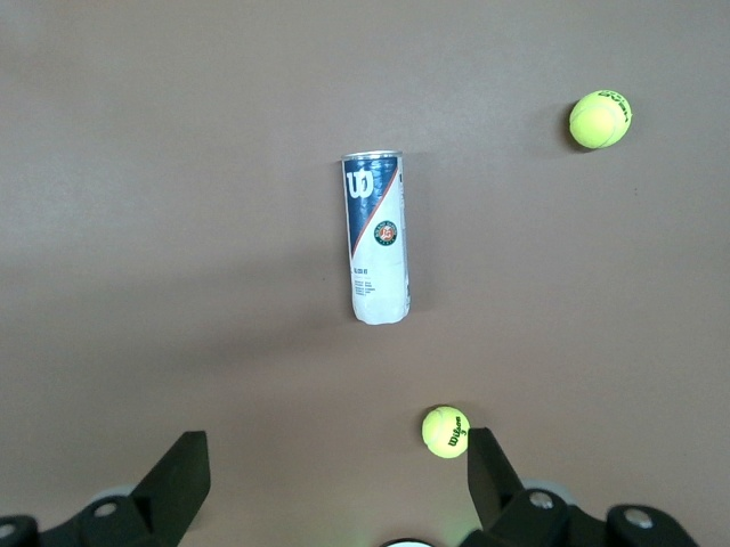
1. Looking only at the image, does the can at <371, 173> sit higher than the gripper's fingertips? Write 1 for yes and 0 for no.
1.
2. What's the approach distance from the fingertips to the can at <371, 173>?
354 millimetres.
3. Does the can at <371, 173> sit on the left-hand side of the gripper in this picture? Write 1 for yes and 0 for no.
0
